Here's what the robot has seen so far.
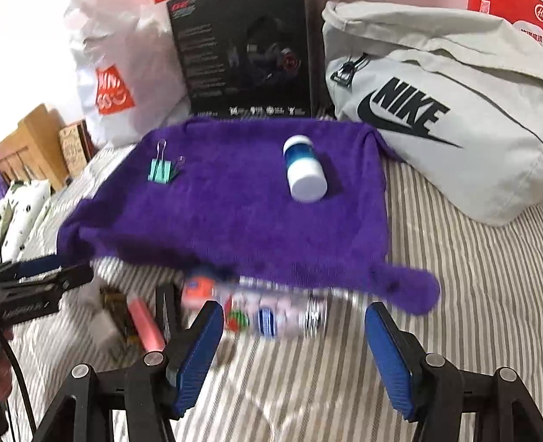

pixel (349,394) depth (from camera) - 0.145 meters
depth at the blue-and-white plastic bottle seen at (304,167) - 0.249 meters
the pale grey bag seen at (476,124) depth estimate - 0.174 meters
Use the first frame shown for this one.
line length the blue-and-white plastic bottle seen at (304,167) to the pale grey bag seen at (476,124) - 0.169 meters
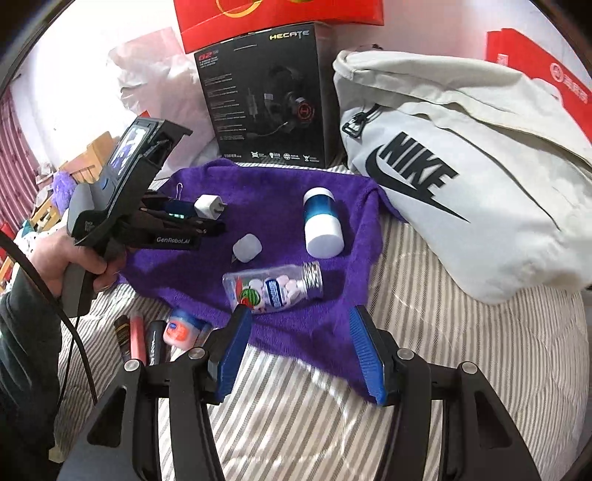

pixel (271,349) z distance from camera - 0.165 meters
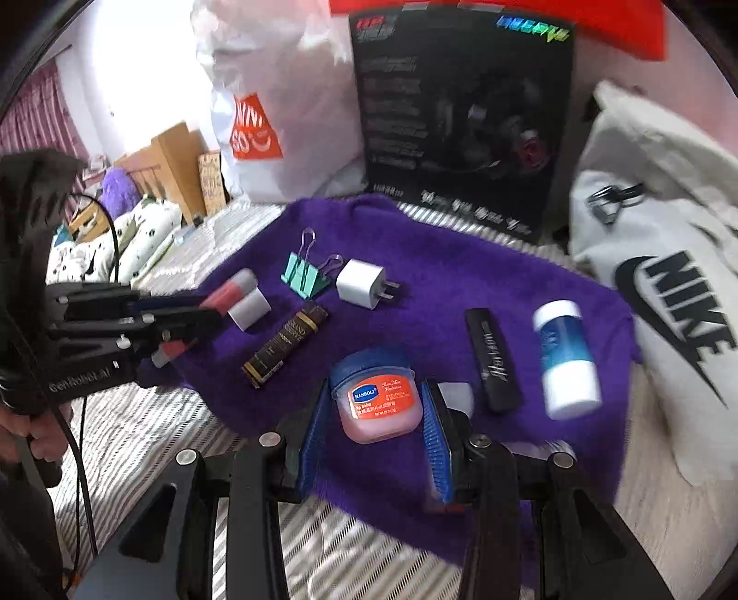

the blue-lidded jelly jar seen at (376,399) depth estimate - 0.105 meters
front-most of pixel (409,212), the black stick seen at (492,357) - the black stick seen at (492,357)
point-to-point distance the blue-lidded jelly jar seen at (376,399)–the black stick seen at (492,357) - 0.099 meters
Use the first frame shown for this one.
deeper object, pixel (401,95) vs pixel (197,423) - pixel (401,95)
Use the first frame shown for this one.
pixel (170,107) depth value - 0.411 meters
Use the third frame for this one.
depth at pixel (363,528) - 0.127 meters
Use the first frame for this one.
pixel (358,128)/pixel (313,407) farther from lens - pixel (358,128)
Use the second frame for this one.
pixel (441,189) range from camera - 0.164 meters
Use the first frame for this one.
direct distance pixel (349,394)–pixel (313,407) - 0.026 meters
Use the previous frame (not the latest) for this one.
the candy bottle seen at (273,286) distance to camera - 0.174 meters
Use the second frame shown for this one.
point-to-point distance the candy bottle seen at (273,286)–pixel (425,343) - 0.136 meters
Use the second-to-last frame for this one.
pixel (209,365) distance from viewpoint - 0.071 meters
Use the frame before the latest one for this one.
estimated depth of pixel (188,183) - 0.332 meters
